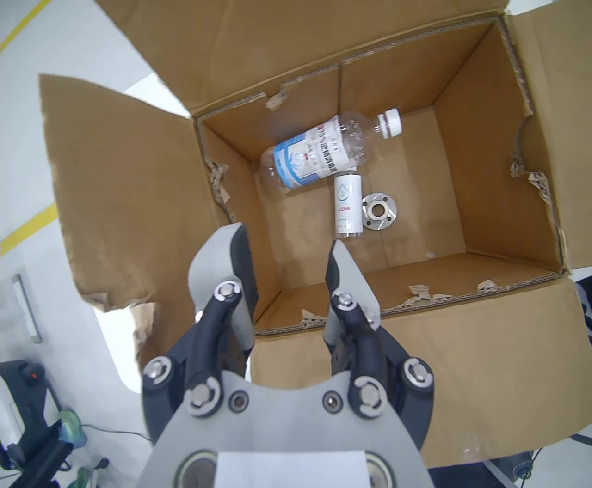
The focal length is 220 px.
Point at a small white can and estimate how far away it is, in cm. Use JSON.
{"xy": [348, 204], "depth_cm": 29.6}
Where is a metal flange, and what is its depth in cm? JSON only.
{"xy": [379, 211], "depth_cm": 32.1}
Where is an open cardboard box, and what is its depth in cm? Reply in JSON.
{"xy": [485, 161], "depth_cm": 23.1}
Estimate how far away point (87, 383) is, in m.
1.263
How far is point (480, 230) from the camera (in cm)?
26.9
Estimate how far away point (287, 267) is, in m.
0.374
